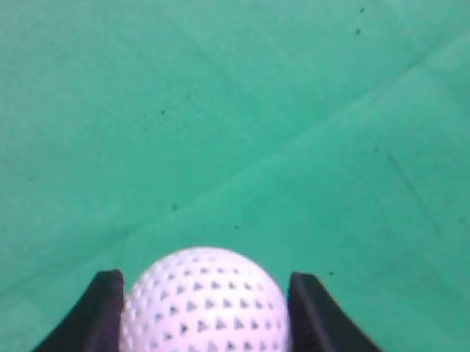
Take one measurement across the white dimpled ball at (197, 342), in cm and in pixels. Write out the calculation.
Actual size ≈ 3.4 cm
Endpoints: (120, 342), (290, 342)
Size in the image = 290 - 120 = 170 px
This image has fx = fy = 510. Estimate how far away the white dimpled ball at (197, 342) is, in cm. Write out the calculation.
Depth = focal length * actual size / size in the image = 510 * 3.4 / 170 = 10.2 cm
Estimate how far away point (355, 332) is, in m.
0.092
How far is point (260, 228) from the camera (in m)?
0.152
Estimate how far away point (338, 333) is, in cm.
9.1
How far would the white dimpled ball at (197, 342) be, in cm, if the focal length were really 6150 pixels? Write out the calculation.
Depth = focal length * actual size / size in the image = 6150 * 3.4 / 170 = 123.0 cm
